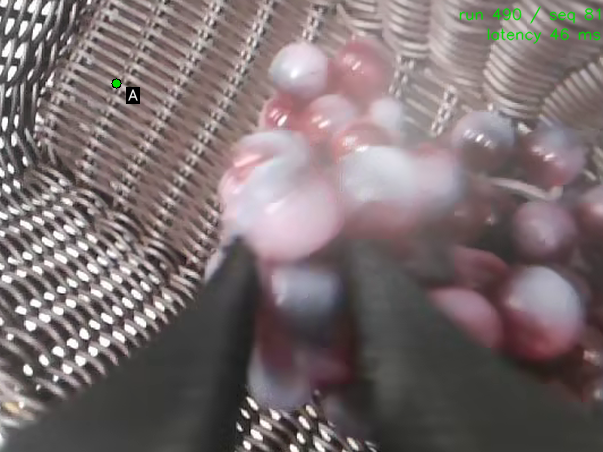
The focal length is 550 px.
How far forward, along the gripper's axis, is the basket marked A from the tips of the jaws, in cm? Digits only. 17.5
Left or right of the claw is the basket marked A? left
